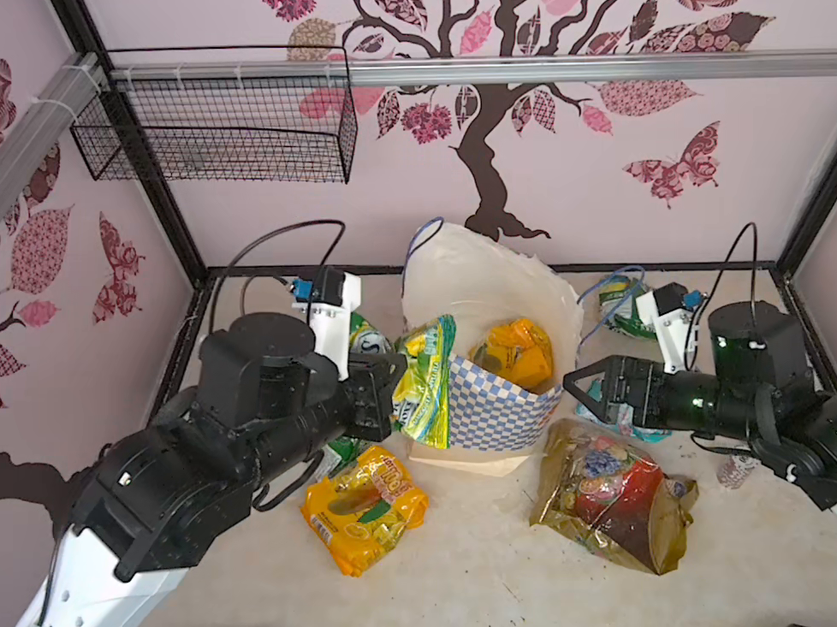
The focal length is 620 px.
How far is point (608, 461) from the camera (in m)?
0.874
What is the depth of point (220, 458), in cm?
41.7
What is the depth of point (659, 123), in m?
1.060
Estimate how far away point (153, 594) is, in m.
0.395
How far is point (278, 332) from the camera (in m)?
0.422
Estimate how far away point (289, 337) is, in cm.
42.0
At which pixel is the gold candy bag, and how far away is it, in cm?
(596, 486), 87.7 cm
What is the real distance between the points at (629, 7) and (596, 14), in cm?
4.7
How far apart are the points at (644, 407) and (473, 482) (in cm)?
43.1
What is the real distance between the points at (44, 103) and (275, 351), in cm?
66.7
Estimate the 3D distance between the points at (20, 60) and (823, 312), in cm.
133.0
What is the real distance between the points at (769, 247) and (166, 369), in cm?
121.0
